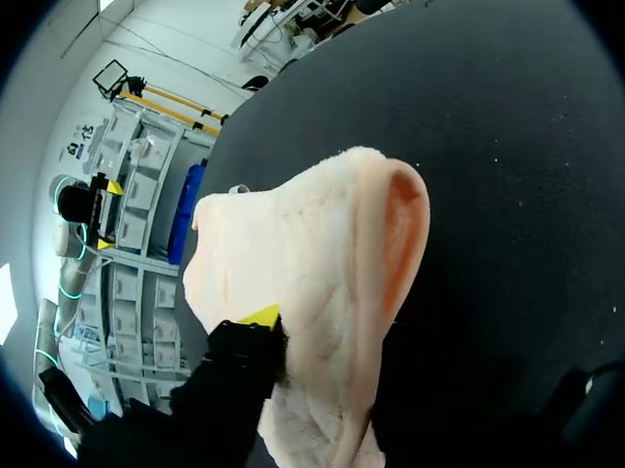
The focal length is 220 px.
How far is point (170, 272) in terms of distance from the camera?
1.556 meters

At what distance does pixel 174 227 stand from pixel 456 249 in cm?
203.1

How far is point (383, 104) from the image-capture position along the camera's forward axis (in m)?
0.136

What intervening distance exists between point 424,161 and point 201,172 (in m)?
1.845

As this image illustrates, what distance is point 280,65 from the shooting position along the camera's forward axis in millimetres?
2010

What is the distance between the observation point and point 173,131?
4.904 feet

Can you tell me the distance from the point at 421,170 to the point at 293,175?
5.09 inches

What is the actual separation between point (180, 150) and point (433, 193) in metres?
2.290

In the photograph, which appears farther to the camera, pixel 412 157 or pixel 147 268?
pixel 147 268

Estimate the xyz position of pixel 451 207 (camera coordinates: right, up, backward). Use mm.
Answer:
(69, 13, -92)

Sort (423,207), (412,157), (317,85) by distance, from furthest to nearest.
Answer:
(317,85) → (412,157) → (423,207)

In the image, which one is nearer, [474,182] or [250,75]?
[474,182]

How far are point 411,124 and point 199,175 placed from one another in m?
1.829

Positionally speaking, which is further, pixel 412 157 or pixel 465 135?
pixel 412 157

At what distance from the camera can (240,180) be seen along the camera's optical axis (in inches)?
12.77

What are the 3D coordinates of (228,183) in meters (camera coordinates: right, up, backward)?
(-0.158, 0.094, -0.380)

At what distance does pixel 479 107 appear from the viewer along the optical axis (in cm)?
8.0

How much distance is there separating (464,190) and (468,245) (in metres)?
0.028

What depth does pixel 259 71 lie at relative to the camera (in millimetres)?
1953

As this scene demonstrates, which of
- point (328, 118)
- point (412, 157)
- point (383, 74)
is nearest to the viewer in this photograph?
point (412, 157)

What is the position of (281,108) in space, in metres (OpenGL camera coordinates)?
(-0.045, 0.181, -0.276)

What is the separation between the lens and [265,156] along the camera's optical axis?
0.271m

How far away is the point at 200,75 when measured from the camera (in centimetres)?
161.3
